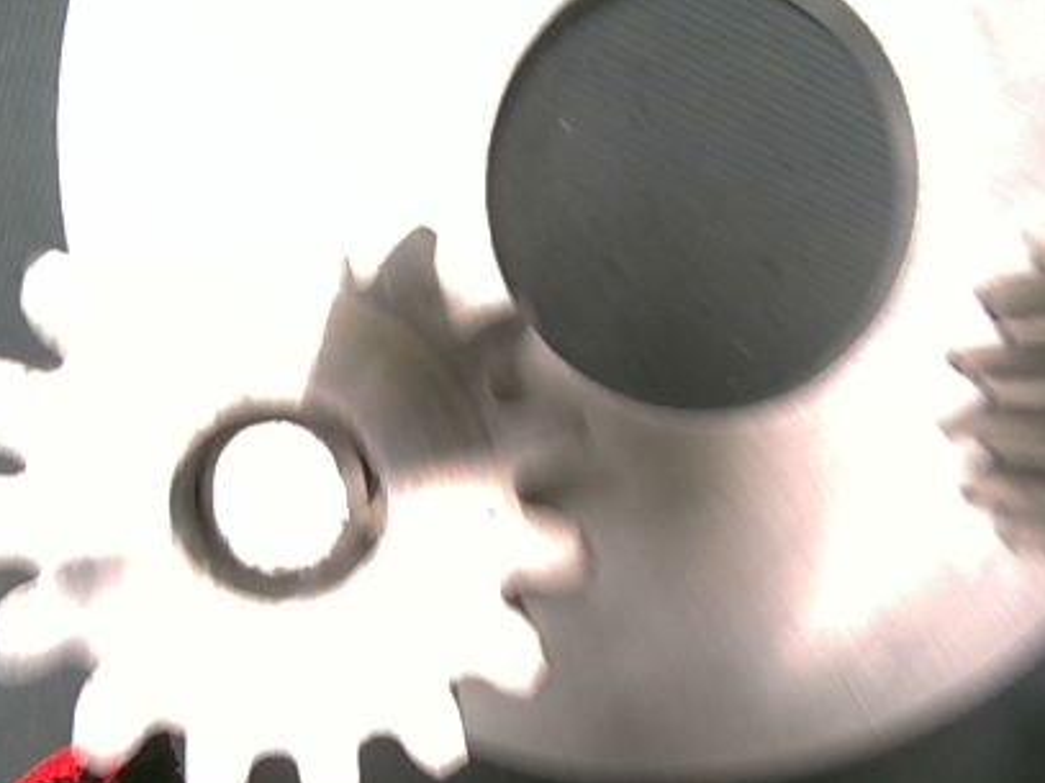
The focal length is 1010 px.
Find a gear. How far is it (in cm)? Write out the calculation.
Pixel: (245, 617)
Opposite edges: (246, 279), (276, 753)
Span in pixels = sqrt((276 - 246)**2 + (753 - 279)**2) = 475 px
Real span ~ 3.6 cm
Distance from the camera = focal length * real span / span in pixels = 1010 * 3.6 / 475 = 7.7 cm
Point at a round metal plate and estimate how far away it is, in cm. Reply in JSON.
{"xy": [281, 86], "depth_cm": 10.6}
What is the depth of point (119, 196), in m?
0.107
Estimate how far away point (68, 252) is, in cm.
11.1
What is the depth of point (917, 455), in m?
0.122
